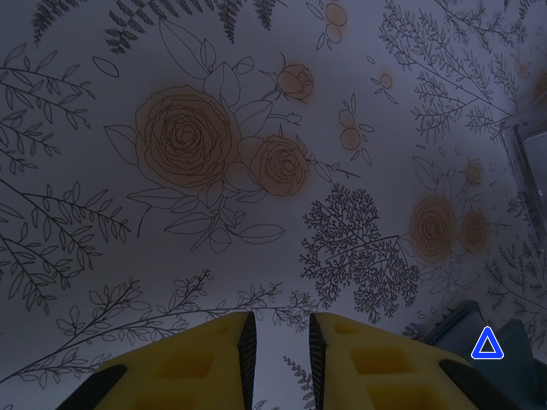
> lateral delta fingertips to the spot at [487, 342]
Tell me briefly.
Probably 4.2 inches to the right.
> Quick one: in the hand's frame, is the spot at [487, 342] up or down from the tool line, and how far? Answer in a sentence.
Go 2.6 inches down.
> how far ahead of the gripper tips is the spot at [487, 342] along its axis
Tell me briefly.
2.1 inches in the pointing direction.
